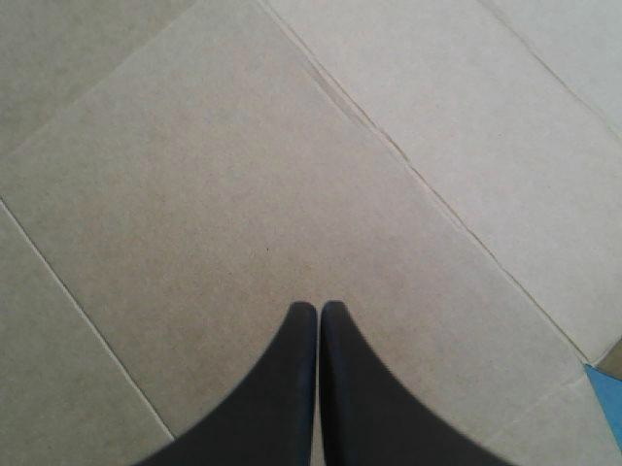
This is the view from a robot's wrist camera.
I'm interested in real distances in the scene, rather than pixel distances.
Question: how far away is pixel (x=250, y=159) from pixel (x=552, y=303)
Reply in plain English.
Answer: The distance is about 17.7 cm.

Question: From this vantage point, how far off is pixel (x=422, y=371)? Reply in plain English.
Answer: I'd estimate 24.7 cm.

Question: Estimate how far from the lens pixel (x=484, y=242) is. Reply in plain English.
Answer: I'd say 25.5 cm.

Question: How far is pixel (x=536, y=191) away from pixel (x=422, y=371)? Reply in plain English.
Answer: Close to 11.2 cm.

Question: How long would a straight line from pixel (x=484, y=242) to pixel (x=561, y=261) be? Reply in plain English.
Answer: Approximately 3.9 cm.

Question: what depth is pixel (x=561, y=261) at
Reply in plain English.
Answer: Maybe 25.1 cm.

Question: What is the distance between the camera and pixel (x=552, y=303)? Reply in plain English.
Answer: Somewhere near 24.8 cm.

